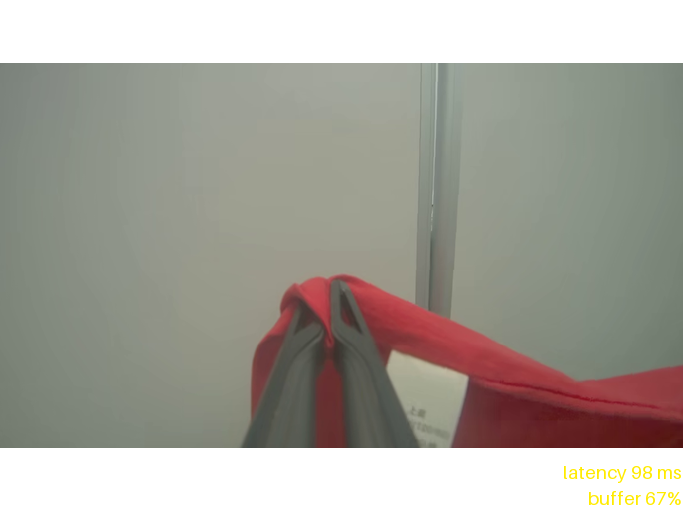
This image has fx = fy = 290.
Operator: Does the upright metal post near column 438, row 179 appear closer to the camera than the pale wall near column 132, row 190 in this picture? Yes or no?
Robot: No
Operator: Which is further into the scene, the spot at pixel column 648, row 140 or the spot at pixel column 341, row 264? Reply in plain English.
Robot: Of the two, the spot at pixel column 648, row 140 and the spot at pixel column 341, row 264, the farther is the spot at pixel column 648, row 140.
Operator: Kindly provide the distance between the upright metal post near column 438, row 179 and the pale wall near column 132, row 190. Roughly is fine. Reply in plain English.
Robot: The direct distance between the upright metal post near column 438, row 179 and the pale wall near column 132, row 190 works out to 428 mm.
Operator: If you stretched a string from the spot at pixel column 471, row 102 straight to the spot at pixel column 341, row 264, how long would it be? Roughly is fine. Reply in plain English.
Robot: The straight-line distance between the spot at pixel column 471, row 102 and the spot at pixel column 341, row 264 is 317 mm.
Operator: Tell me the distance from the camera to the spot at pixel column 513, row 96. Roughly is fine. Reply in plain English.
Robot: Seen from the camera, the spot at pixel column 513, row 96 lies at a depth of 464 mm.
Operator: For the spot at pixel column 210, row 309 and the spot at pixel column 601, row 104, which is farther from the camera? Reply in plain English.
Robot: Of the spot at pixel column 210, row 309 and the spot at pixel column 601, row 104, the one with the larger depth is the spot at pixel column 601, row 104.
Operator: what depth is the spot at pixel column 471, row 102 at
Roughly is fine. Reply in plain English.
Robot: The depth of the spot at pixel column 471, row 102 is 448 mm.
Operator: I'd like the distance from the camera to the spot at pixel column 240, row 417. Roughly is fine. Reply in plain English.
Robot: Measured from the camera, the spot at pixel column 240, row 417 is 423 mm away.
